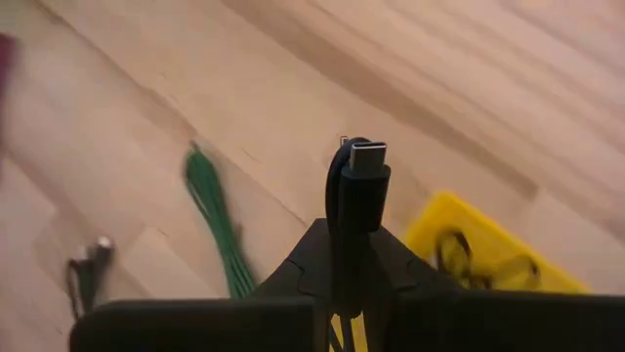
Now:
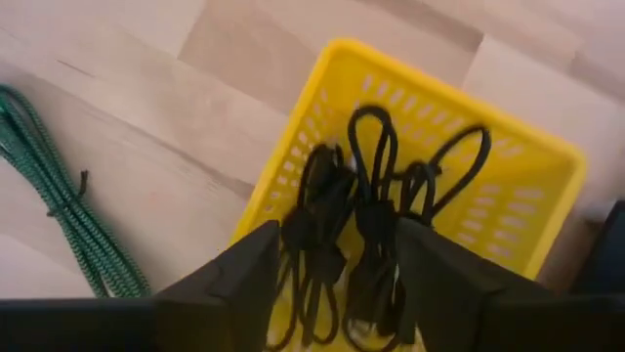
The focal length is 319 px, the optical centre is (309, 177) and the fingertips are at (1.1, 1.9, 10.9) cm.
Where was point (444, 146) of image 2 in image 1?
[504, 266]
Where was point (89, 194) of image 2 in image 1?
[240, 242]
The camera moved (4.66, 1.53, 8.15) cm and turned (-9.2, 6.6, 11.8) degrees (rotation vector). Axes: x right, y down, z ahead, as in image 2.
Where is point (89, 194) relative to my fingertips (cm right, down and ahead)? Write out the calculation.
Match in image 1: (240, 242)
Lens distortion: small
Without the rotation = (240, 242) rotated by (9.2, -6.6, -11.8) degrees = (212, 208)
Parallax in x = 212 - 89 = 123 px
Pixels from centre = 212 - 309 = -97 px
Depth = (focal length * move right - pixels from centre * move ahead) / parallax = (319 * 4.66 - (-97) * 8.15) / 123 = (1486.54 - (-790.55)) / 123 = 2277.09 / 123 = 18.5 cm
Right of the camera = (x - centre x) * depth / focal length = (89 - 309) * 18.5 / 319 = -12.8 cm
Down from the camera = (y - centre y) * depth / focal length = (194 - 177) * 18.5 / 319 = 1.0 cm
From the fingertips = (right, down, depth) - fingertips = (-12.8, 1.0, 18.5) - (1.1, 1.9, 10.9) = (-13.9, -0.9, 7.6) cm
Is that point where the fingertips would close? no
